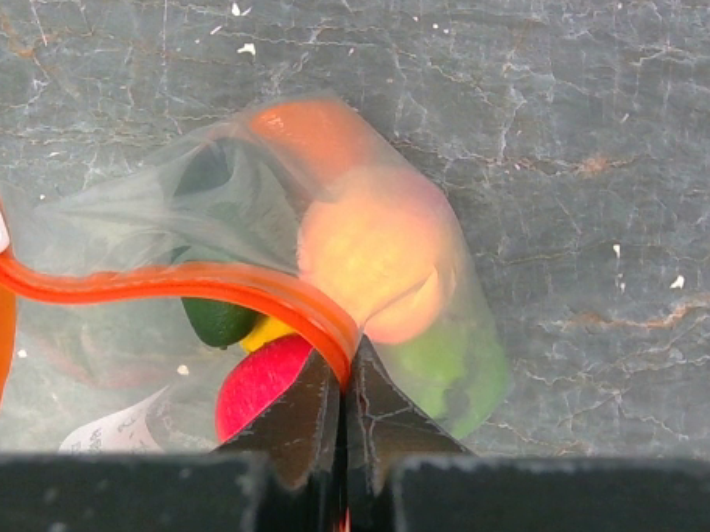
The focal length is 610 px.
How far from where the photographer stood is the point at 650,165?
0.396m

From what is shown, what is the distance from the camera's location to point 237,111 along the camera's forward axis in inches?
14.74

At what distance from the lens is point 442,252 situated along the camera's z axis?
1.233ft

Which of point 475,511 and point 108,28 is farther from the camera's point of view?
point 108,28

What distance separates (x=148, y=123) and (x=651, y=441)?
1.252 feet

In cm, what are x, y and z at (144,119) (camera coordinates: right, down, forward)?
(-12.9, -9.0, 37.0)

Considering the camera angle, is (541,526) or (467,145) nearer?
(541,526)

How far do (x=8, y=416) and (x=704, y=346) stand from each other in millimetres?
446

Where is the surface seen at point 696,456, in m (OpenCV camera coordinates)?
(0.228, 0.127, 0.401)

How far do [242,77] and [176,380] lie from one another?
19.1 cm

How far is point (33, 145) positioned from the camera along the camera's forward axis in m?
0.365

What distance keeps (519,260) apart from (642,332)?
3.77 inches

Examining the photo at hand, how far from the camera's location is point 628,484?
33 millimetres

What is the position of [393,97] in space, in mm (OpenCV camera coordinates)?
(24, -106, 382)

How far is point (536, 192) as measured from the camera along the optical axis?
39.0cm

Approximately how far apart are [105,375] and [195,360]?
0.056 metres

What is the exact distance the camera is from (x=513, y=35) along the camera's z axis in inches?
15.24

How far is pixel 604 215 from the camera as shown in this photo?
39.4cm

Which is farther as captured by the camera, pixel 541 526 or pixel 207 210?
pixel 207 210

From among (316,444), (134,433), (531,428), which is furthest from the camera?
(531,428)

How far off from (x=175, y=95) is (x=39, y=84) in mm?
81

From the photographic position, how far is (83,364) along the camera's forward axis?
0.367 metres

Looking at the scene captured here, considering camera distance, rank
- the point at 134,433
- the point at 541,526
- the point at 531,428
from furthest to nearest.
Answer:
the point at 531,428
the point at 134,433
the point at 541,526
